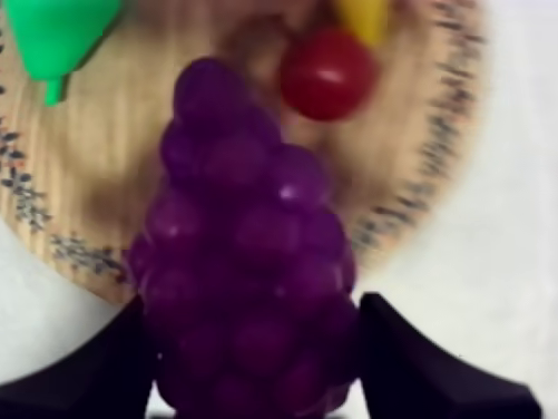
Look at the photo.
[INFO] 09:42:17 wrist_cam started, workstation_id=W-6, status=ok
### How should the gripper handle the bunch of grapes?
Hold it gently but firmly from both sides so it doesn't slip or get squashed.

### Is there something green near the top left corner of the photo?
Yes, part of a bright green object can be seen there.

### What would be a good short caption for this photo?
Gripper closing on a grape bunch

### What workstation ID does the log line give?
W-6

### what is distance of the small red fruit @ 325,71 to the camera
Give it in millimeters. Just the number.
180

